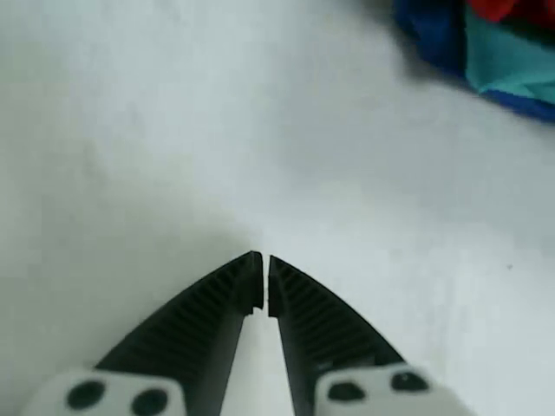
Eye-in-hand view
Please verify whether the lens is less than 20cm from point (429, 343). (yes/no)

Yes

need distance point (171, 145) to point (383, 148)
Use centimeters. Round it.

It's about 9cm.

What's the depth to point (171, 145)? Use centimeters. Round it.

15cm or so.

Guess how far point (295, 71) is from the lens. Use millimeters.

It's 158mm away.

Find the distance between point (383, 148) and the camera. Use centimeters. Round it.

It's about 16cm away.

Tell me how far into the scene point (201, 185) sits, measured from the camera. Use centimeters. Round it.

Maybe 15cm.

